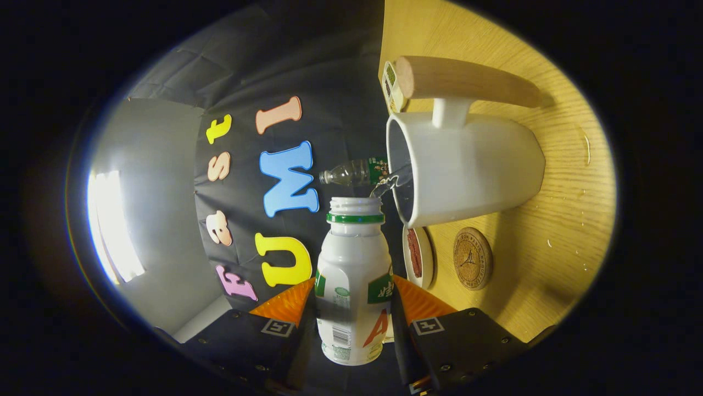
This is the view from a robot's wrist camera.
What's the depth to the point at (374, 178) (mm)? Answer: 338 mm, roughly.
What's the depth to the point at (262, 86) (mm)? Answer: 772 mm, roughly.
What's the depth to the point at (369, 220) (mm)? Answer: 104 mm, roughly.
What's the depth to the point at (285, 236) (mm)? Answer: 808 mm, roughly.
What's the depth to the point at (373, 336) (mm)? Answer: 97 mm, roughly.
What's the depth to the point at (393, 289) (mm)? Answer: 115 mm, roughly.
